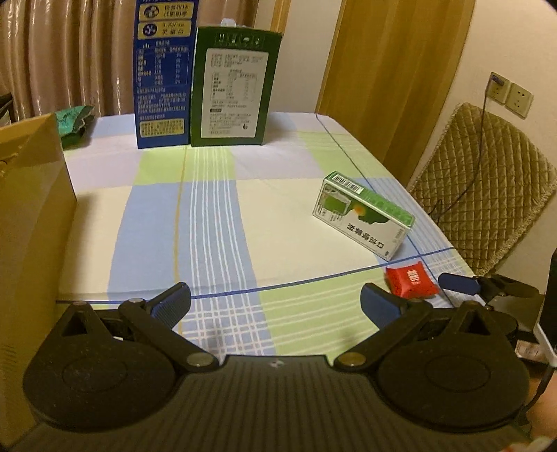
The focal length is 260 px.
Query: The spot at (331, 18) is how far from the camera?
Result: 48.6 centimeters
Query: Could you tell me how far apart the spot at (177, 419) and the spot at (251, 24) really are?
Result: 144.2 centimeters
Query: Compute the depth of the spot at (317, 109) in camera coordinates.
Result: 62.8 centimeters
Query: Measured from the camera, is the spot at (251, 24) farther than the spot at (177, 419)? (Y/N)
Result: Y
